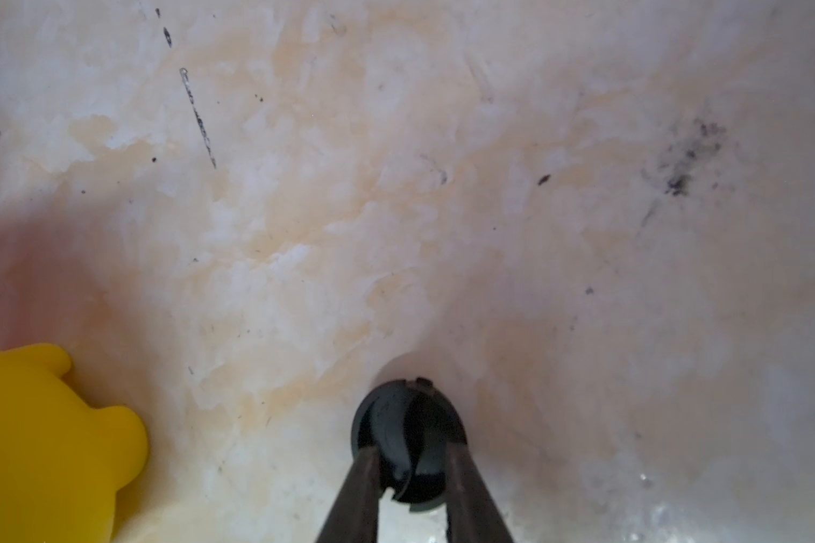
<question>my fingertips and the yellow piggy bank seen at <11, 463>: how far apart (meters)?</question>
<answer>approx. 0.109 m</answer>
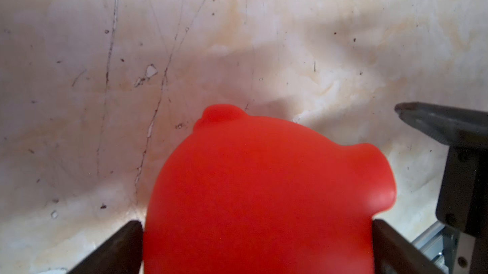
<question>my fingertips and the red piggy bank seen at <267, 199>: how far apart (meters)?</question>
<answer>approx. 0.027 m</answer>
